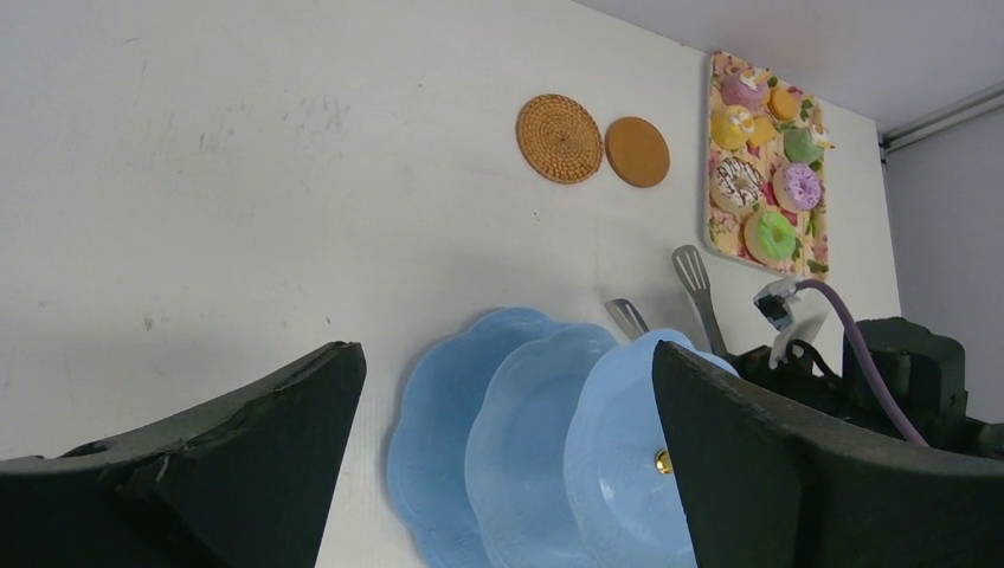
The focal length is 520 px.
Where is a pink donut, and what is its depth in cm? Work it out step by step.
Pixel: (796, 180)
Edge pixels: (789, 163), (805, 210)
Size in the image = √((805 - 789)² + (210 - 163)²) = 50 px
True size ≈ 6.6 cm
Distance = focal length · true size / size in the image = 520 · 6.6 / 50 = 68.6 cm
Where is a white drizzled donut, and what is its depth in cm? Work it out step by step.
Pixel: (737, 194)
Edge pixels: (737, 159), (737, 213)
Size in the image = 213 - 159 = 54 px
True size ≈ 6.6 cm
Distance = focal length · true size / size in the image = 520 · 6.6 / 54 = 63.6 cm
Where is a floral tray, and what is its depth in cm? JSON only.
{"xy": [806, 265], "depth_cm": 68.1}
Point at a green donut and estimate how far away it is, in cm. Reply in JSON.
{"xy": [776, 231], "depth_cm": 65.3}
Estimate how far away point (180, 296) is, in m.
0.393
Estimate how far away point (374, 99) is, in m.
0.487
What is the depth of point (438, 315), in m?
0.471
